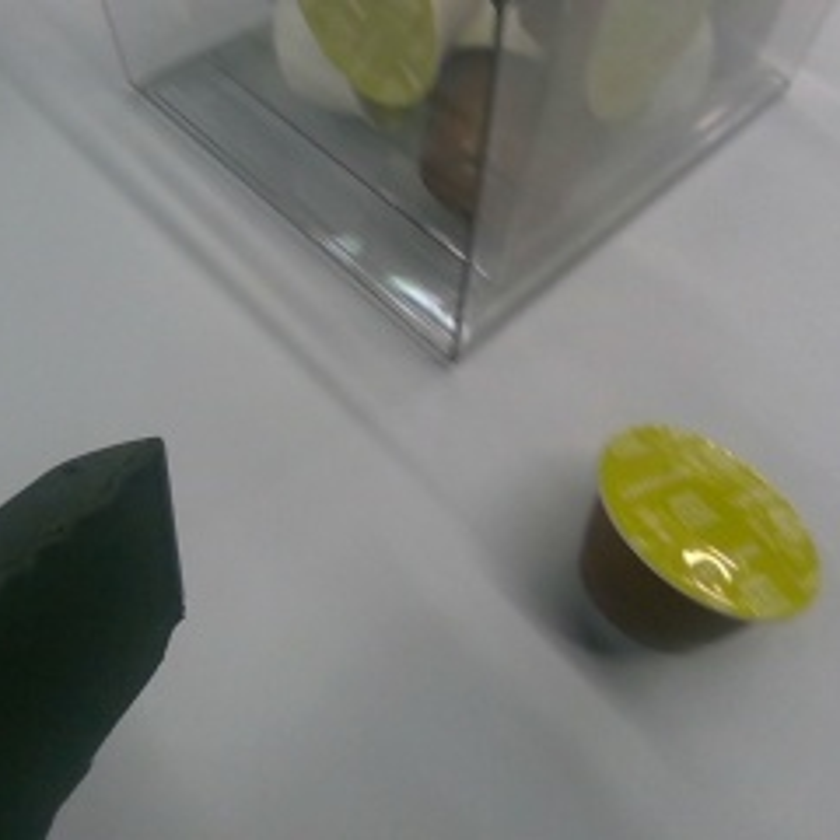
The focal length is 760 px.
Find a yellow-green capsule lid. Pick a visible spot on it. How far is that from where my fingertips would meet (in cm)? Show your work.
Where the fingertips would meet: at (531, 463), depth ~ 11.2 cm
Yellow-green capsule lid: at (701, 516), depth ~ 15.9 cm
Ahead = object depth - fingertip depth = 15.9 - 11.2 = 4.7 cm
Right of the fingertips ~ 3.9 cm
Down from the fingertips ~ 1.4 cm
Straight-line distance = sqrt(ahead**2 + right**2 + down**2) = sqrt(4.7**2 + 3.9**2 + 1.4**2) = 6.3 cm
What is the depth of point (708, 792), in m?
0.17
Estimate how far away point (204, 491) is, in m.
0.19
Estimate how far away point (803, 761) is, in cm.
17.5
